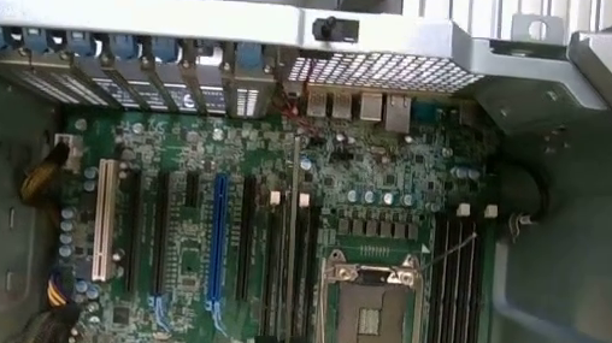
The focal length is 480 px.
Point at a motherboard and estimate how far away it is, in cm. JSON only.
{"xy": [216, 231], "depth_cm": 34.1}
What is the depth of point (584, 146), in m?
0.269
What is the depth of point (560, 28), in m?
0.218
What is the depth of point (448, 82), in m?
0.292
